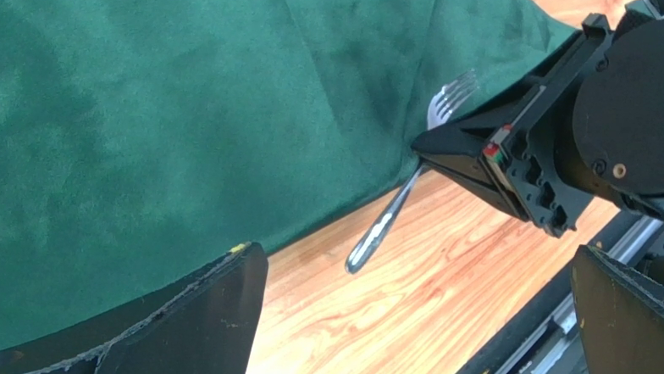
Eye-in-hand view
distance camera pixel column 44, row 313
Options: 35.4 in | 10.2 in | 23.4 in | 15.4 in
10.2 in
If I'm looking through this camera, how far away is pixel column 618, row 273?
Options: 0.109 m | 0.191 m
0.109 m
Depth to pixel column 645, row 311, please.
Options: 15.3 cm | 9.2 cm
9.2 cm
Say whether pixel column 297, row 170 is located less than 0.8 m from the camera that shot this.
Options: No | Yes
Yes
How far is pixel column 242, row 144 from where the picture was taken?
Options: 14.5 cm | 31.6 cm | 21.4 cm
31.6 cm
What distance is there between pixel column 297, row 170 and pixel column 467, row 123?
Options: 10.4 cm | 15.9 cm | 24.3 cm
10.4 cm
